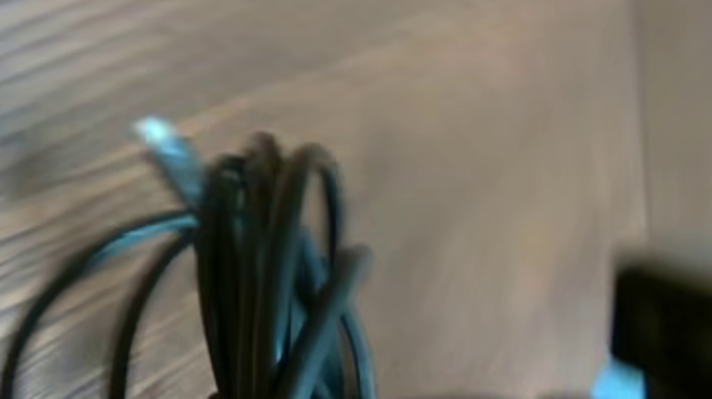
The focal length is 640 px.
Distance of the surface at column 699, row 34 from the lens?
Around 72.5 cm.
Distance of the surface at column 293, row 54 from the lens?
Around 30.2 cm.
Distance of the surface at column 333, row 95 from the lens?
Around 32.7 cm.
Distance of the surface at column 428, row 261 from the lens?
Around 41.0 cm.
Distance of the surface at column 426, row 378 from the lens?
Around 41.4 cm.
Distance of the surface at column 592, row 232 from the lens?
Around 66.2 cm.
